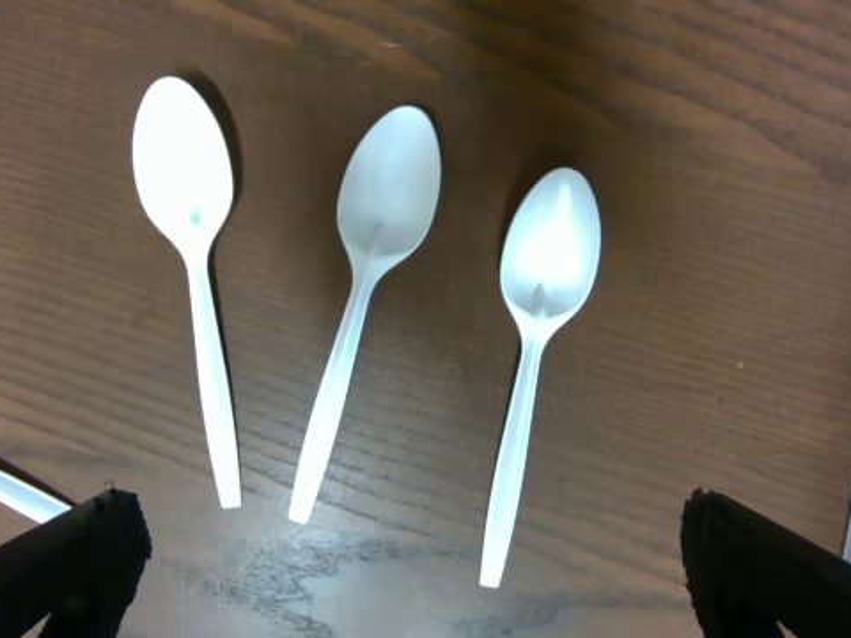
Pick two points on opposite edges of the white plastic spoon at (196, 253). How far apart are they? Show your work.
True span ≈ 17.1 cm
Endpoints: (167, 76), (238, 505)
Span in pixels = sqrt((238 - 167)^2 + (505 - 76)^2) = 435 px
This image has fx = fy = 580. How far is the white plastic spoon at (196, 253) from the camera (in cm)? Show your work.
Distance from the camera = focal length * true span / span in pixels = 580 * 17.1 / 435 = 22.8 cm
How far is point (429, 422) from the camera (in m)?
0.234
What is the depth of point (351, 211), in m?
0.224
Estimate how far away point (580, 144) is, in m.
0.234
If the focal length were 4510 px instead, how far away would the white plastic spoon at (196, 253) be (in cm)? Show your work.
Distance from the camera = focal length * true span / span in pixels = 4510 * 17.1 / 435 = 177.3 cm
